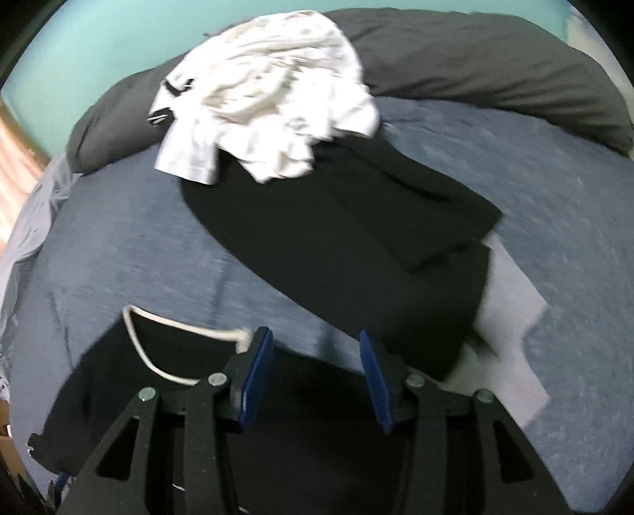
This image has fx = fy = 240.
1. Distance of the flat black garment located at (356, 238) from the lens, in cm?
20.1
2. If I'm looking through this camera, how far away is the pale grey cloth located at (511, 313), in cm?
14.1
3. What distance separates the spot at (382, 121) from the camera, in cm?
28.7
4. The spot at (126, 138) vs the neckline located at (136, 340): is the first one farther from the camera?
Yes.
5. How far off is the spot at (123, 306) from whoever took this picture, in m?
0.237
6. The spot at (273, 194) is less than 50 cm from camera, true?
Yes.
